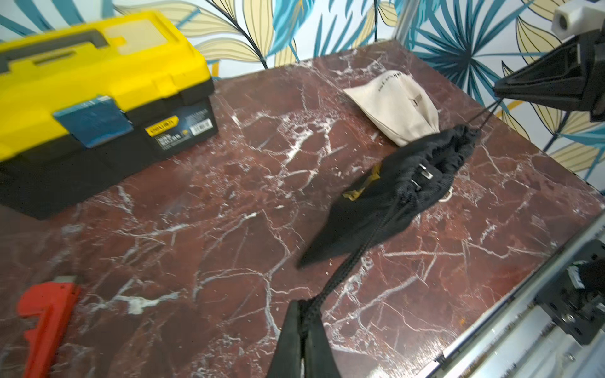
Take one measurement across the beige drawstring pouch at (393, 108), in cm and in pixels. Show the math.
Physical span ~ 13.6 cm
Edge pixels: (376, 125), (419, 84)
Span in pixels = sqrt((419 - 376)**2 + (125 - 84)**2) = 59 px
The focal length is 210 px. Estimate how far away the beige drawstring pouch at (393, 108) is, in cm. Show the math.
Depth = focal length * physical span / span in pixels = 210 * 13.6 / 59 = 48.4 cm
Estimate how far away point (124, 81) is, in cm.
30.1
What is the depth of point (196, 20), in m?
0.488
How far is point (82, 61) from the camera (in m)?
0.294
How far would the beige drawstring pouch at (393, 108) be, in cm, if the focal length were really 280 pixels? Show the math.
Depth = focal length * physical span / span in pixels = 280 * 13.6 / 59 = 64.5 cm
